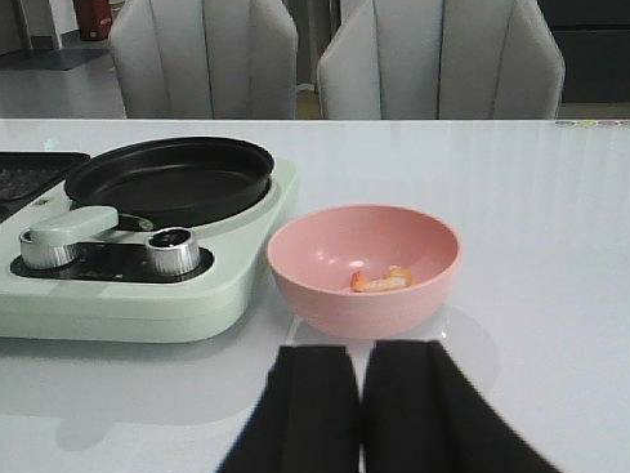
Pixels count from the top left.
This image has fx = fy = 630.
Query: what depth is the spot at pixel column 32, row 244 at
Result: 16.3 in.
Query: How much further away from here is the spot at pixel column 188, row 182 than the spot at pixel column 132, row 306?
Result: 6.6 in.
Query: 10 in — is the spot at pixel column 192, row 221 closer than that to the camera?
Result: No.
Query: how far away is the spot at pixel column 84, row 125 from the camera in this shot
Result: 36.6 in.
